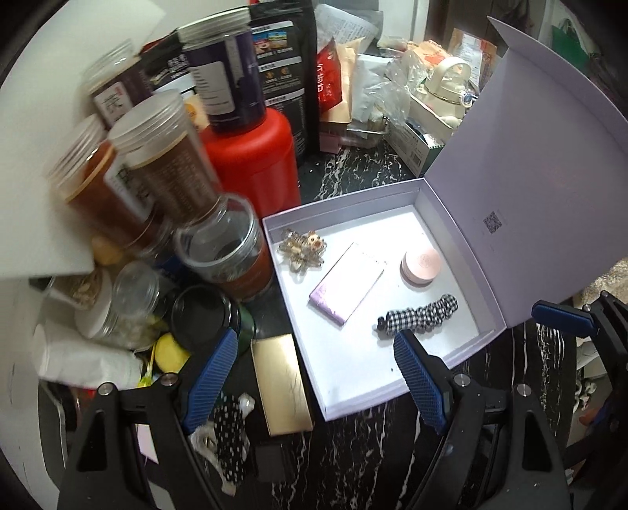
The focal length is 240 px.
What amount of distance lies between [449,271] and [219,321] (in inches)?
11.16

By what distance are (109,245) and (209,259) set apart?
0.381ft

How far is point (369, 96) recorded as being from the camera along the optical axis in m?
0.295

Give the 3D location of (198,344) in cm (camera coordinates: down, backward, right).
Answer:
(7.1, -19.1, -10.2)

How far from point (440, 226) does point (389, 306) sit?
0.419ft

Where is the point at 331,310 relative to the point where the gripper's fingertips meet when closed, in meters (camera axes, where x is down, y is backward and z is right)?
(0.014, -0.130, 0.020)

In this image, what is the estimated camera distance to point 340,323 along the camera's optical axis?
268 mm

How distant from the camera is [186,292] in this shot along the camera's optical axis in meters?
0.211

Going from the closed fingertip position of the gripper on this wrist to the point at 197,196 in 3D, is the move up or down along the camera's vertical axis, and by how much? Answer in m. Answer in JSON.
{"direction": "up", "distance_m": 0.088}

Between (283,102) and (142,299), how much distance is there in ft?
0.924

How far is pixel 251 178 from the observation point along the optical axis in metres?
0.210

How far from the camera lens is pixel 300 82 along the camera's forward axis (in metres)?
0.243

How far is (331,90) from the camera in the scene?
28.1 cm

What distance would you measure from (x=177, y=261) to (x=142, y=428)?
220 mm

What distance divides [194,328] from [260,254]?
96 mm

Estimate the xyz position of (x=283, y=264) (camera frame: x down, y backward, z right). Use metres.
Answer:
(-0.002, -0.301, -0.037)

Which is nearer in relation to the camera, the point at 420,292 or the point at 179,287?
the point at 179,287

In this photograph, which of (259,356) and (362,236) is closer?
(259,356)

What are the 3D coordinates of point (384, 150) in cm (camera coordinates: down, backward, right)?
(-21.1, -39.0, 13.1)

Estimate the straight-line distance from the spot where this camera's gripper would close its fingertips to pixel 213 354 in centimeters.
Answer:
5.9

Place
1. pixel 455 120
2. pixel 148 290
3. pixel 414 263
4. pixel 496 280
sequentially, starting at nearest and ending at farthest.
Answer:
pixel 148 290
pixel 496 280
pixel 414 263
pixel 455 120

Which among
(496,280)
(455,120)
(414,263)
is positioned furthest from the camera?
(455,120)

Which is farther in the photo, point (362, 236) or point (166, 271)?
point (362, 236)

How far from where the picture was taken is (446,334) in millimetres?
254

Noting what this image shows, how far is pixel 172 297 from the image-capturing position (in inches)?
8.34

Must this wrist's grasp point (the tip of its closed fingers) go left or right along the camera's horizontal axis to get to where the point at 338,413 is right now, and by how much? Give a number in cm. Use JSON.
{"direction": "right", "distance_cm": 2.2}

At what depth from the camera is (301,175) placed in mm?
369
